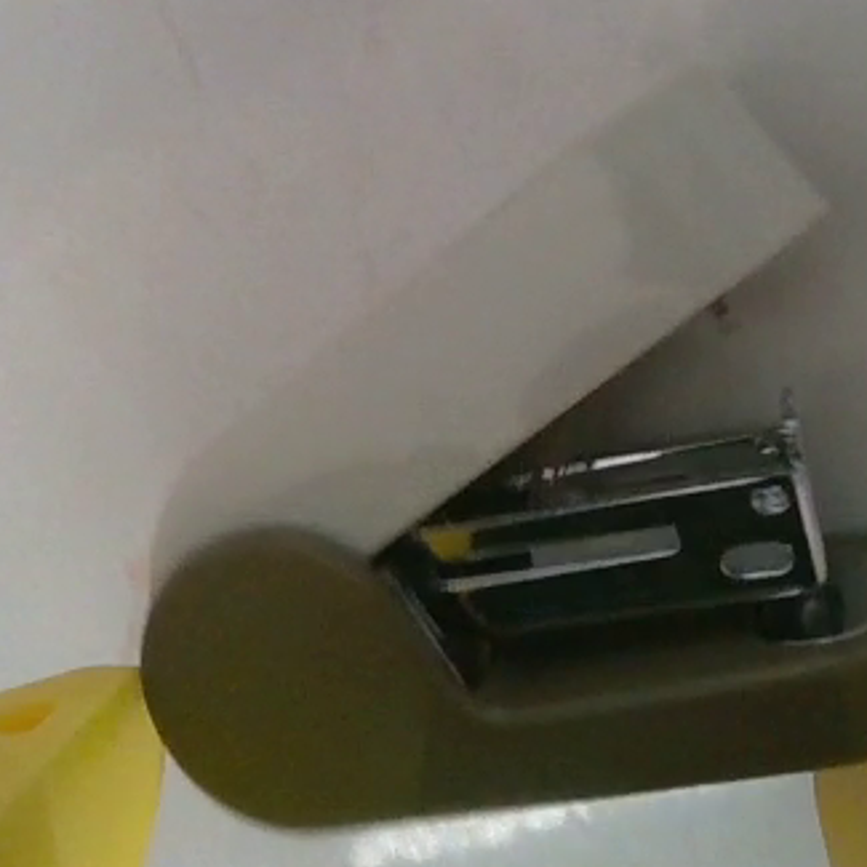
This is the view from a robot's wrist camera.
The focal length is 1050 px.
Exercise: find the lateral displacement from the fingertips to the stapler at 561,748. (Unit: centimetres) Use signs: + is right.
0.5
